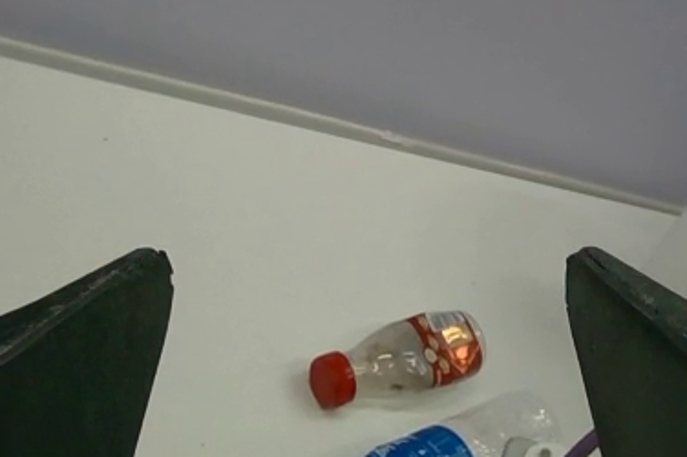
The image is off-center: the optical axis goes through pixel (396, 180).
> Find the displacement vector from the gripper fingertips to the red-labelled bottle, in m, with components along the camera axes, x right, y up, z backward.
(0.028, -0.119, -0.412)
